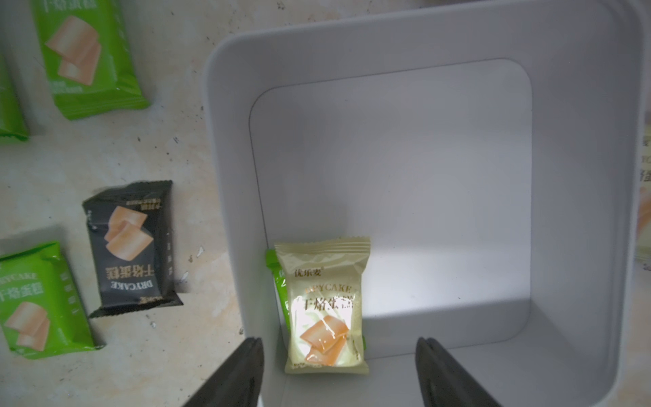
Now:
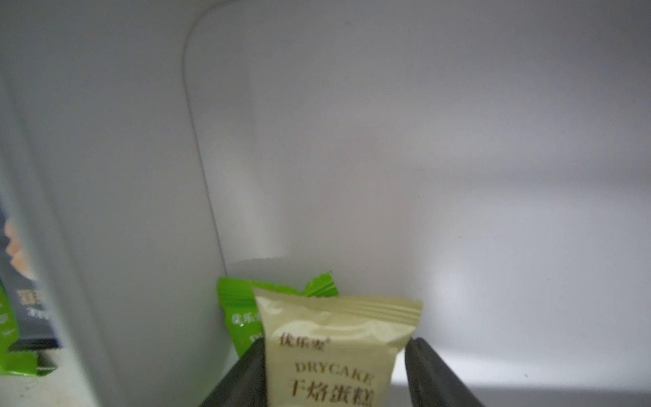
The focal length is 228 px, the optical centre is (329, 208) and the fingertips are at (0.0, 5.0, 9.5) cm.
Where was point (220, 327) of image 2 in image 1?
[271, 284]
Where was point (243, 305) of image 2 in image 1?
[278, 266]
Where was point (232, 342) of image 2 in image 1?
[277, 292]
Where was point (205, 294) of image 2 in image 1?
[259, 265]
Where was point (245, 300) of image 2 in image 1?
[278, 262]
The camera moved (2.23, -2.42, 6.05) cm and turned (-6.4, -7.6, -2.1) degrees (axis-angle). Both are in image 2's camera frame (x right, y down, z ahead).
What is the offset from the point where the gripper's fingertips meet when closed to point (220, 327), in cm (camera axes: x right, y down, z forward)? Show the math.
Same point in image 1: (271, 284)
Lens distortion: small
Without the rotation = (271, 284) rotated by (6.4, 7.6, 2.1) degrees = (301, 254)
Disparity in x = 301 - 220 = 81 px
Pixels from centre = 301 - 329 = -28 px
Depth = (focal length * move right - pixels from centre * move ahead) / disparity = (228 * 2.23 - (-28) * 6.05) / 81 = (508.44 - (-169.4)) / 81 = 677.84 / 81 = 8.4 cm
Right of the camera ~ -4.0 cm
Down from the camera ~ 4.1 cm
From the fingertips = (right, down, depth) - fingertips = (-4.0, 4.1, 8.4) - (0.0, 5.0, 9.5) = (-4.0, -0.9, -1.1) cm
Between the fingers? maybe
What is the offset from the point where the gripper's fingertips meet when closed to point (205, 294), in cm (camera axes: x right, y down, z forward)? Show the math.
Same point in image 1: (259, 265)
Lens distortion: small
Without the rotation = (259, 265) rotated by (6.4, 7.6, 2.1) degrees = (291, 235)
Disparity in x = 291 - 205 = 86 px
Pixels from centre = 291 - 329 = -38 px
Depth = (focal length * move right - pixels from centre * move ahead) / disparity = (228 * 2.23 - (-38) * 6.05) / 86 = (508.44 - (-229.9)) / 86 = 738.34 / 86 = 8.6 cm
Right of the camera ~ -4.7 cm
Down from the camera ~ 3.0 cm
From the fingertips = (right, down, depth) - fingertips = (-4.7, 3.0, 8.6) - (0.0, 5.0, 9.5) = (-4.7, -2.0, -0.9) cm
Between the fingers? no
